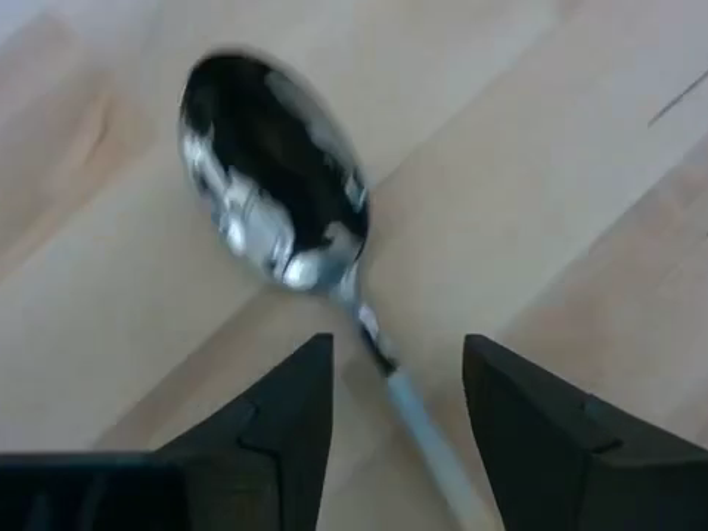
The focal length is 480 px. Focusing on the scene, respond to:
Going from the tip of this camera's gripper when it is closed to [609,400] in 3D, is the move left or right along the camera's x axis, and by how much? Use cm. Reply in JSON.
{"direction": "right", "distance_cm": 5.4}

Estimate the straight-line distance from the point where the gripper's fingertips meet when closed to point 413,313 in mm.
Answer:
12

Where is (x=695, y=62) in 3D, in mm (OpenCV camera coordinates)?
(88, -52, 122)

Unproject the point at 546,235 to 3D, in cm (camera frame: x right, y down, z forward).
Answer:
(4.8, -0.8, 11.9)

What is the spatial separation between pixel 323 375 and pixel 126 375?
0.191ft

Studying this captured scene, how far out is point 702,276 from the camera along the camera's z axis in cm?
12.1

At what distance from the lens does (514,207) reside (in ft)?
0.391

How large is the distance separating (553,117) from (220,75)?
0.266ft

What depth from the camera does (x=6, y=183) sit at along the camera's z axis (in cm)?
11.4

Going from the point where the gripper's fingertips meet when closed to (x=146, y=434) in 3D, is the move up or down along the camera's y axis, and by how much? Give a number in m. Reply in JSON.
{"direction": "down", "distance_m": 0.021}

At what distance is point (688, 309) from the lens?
120 millimetres

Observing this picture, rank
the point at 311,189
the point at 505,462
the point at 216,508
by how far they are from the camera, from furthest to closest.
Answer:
1. the point at 311,189
2. the point at 505,462
3. the point at 216,508

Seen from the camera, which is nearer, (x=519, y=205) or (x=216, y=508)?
(x=216, y=508)

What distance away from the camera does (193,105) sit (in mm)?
103

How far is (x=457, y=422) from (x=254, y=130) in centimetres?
8.4

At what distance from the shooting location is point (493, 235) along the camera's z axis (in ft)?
0.390

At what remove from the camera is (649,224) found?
120 mm

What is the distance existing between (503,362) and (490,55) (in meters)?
0.078

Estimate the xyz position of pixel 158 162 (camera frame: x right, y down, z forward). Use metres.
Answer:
(-0.047, -0.025, 0.116)

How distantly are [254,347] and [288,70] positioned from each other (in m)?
0.068

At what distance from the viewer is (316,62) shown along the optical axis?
0.387 feet

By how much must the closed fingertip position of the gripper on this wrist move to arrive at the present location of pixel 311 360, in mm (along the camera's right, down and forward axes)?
(-18, -3, -21)

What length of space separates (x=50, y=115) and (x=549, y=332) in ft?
0.437

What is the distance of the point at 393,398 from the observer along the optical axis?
4.59 inches

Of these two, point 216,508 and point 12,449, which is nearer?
point 216,508

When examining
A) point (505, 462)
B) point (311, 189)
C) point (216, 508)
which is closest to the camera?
point (216, 508)

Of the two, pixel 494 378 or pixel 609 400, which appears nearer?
pixel 494 378
